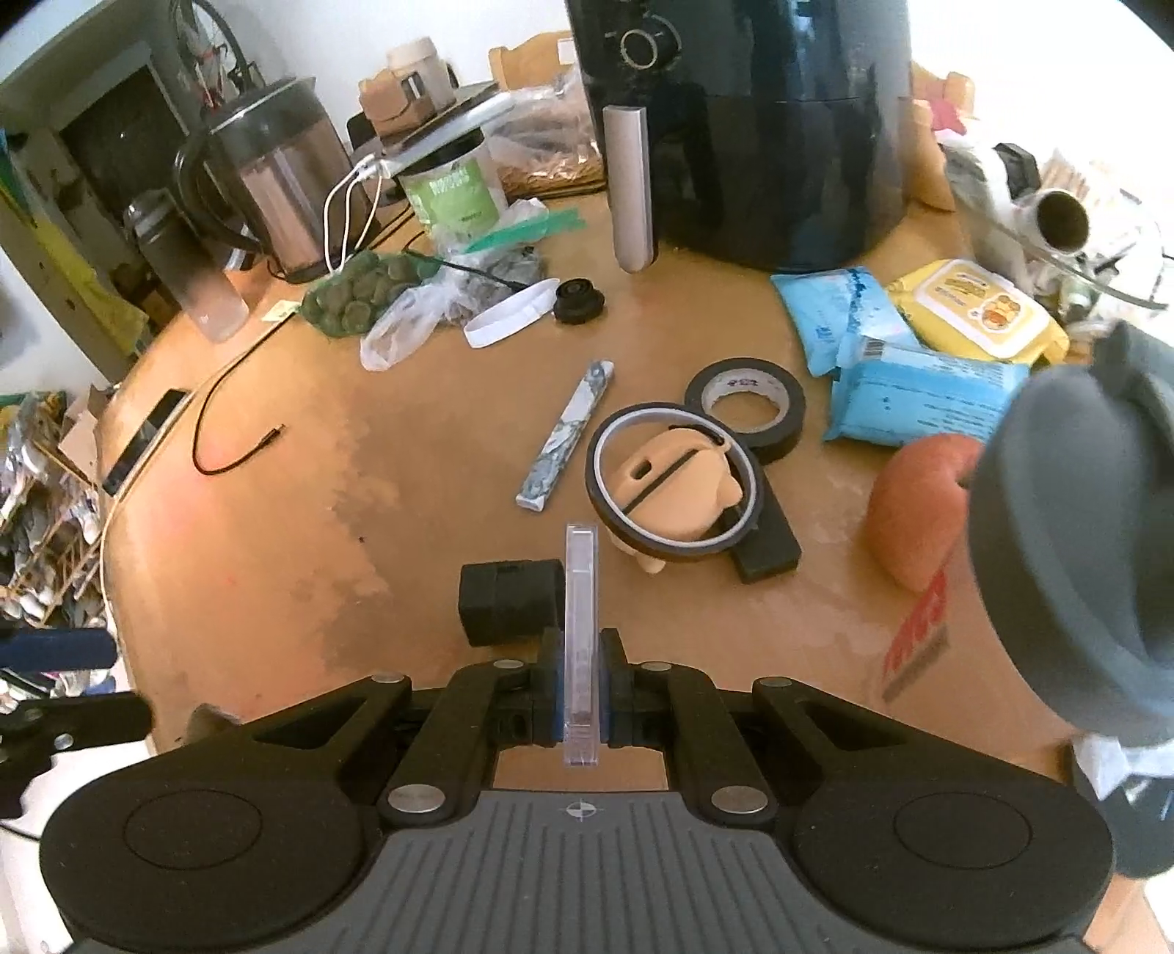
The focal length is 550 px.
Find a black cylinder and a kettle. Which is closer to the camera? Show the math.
Black cylinder: at (511, 602), depth: about 24.7 cm
Kettle: at (276, 199), depth: about 51.3 cm
Depths: 24.7 < 51.3
Closer to the camera: black cylinder
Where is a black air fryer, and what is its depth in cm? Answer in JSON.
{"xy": [742, 125], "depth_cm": 29.6}
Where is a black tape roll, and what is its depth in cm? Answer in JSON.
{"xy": [745, 401], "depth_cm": 32.7}
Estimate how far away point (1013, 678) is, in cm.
9.2
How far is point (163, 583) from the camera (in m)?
0.372
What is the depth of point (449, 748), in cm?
6.7
